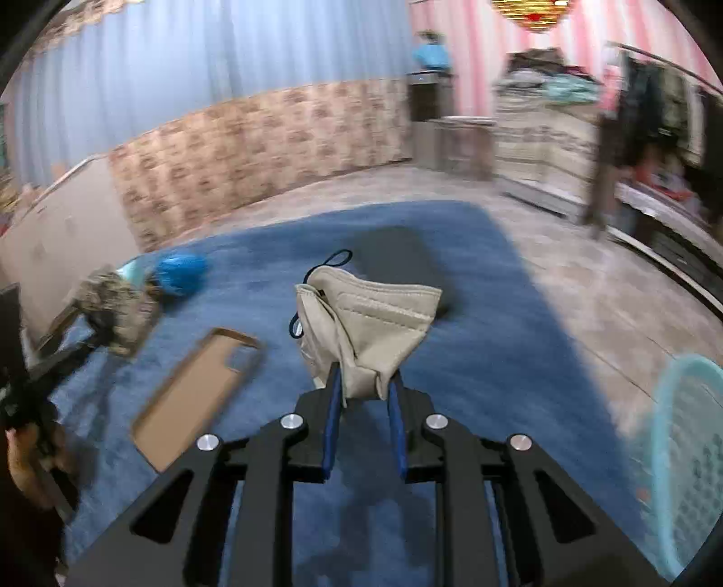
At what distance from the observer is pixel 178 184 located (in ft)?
5.720

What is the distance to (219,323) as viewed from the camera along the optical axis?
26.9 centimetres

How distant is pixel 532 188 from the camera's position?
156.1 centimetres

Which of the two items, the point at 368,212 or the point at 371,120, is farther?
the point at 371,120

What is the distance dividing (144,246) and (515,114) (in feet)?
9.869

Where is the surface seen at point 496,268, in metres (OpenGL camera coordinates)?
(0.148, 0.030, -0.283)

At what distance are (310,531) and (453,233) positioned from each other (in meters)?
0.346

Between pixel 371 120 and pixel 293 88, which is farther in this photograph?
pixel 371 120

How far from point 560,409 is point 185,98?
2518 millimetres

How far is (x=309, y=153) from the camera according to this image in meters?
2.277

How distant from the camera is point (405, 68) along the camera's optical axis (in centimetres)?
213.7

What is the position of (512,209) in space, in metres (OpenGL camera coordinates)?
(1.010, 0.587, -1.623)

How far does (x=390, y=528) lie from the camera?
0.117 m

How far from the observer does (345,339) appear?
126 mm

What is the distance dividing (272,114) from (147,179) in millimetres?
1164

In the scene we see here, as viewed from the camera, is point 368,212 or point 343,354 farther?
point 368,212

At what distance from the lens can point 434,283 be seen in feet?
0.853

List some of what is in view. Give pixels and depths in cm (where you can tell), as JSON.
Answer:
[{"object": "teal mesh basket", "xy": [692, 447]}, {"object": "beige face mask", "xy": [371, 321], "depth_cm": 12.6}]
